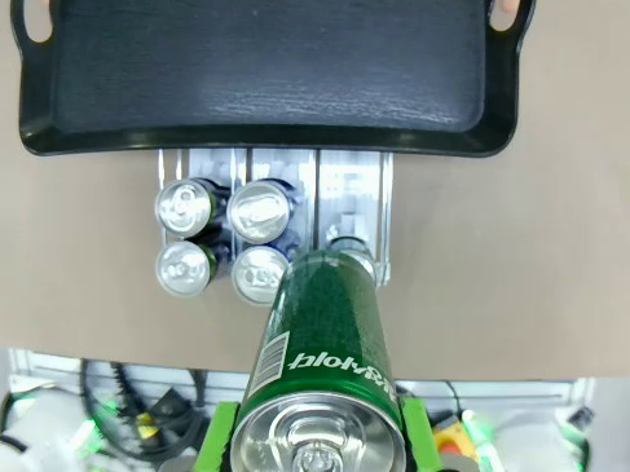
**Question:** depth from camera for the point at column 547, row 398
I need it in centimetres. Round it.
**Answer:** I'd estimate 68 cm.

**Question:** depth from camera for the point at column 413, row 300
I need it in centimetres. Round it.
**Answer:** I'd estimate 53 cm.

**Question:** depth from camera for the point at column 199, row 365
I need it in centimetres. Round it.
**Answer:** I'd estimate 56 cm.

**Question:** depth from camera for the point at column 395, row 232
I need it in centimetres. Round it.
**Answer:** I'd estimate 52 cm.

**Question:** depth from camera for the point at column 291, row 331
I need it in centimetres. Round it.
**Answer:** I'd estimate 15 cm.

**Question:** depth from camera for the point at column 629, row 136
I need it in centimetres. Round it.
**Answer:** I'd estimate 49 cm.

